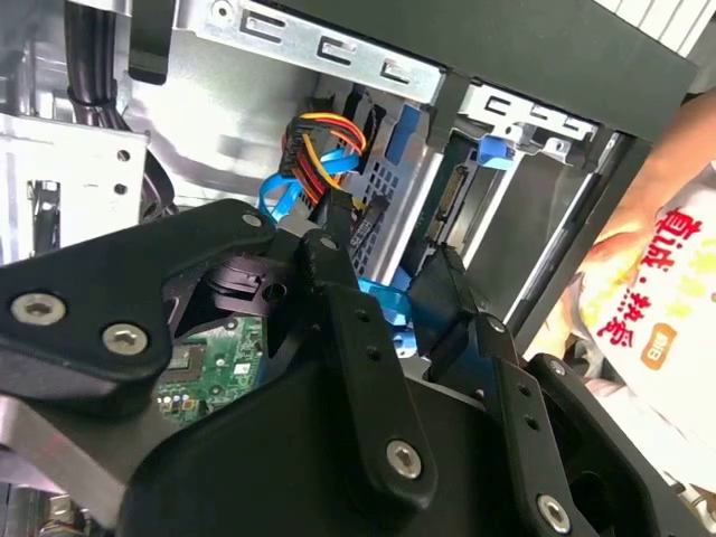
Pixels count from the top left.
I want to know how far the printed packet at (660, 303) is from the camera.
71.0 centimetres.
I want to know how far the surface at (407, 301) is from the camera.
16.7 centimetres.
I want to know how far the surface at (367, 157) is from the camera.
24.2 centimetres.
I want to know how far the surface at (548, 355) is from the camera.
12.1 centimetres.
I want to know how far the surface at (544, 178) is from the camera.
24.9 centimetres.
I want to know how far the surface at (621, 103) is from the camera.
18.7 centimetres.
